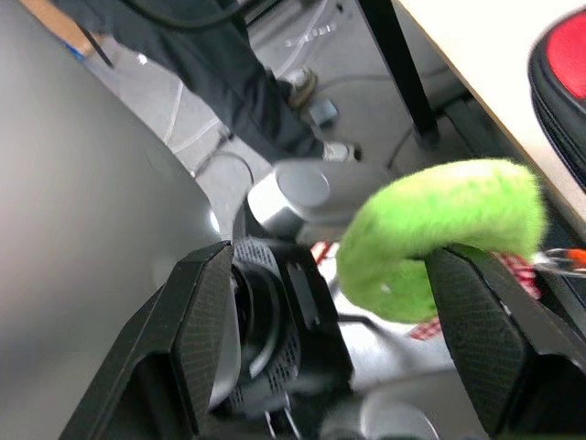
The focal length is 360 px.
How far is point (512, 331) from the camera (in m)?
0.064
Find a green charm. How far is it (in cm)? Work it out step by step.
Position in the image: (439, 235)
Opposite edges: (342, 292), (536, 176)
Apparent span = √((536 − 342)² + (292 − 176)²) = 226 px
Physical span ≈ 6.4 cm
Distance = focal length × physical span / apparent span = 360 × 6.4 / 226 = 10.2 cm
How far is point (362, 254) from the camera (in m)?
0.106
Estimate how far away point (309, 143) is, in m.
1.022
